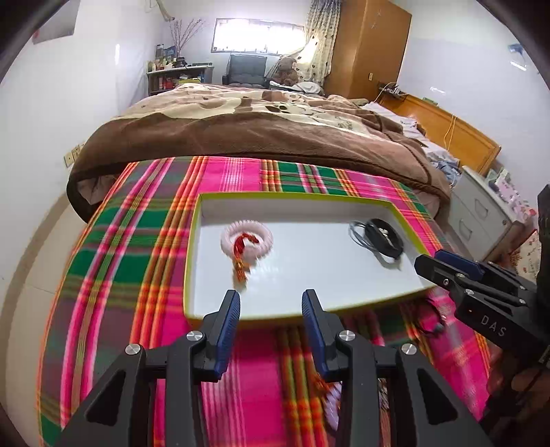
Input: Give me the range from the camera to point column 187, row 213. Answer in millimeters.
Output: 254
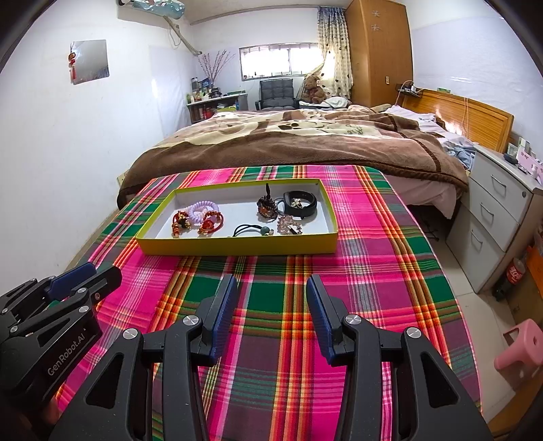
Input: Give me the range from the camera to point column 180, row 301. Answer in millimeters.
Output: 213
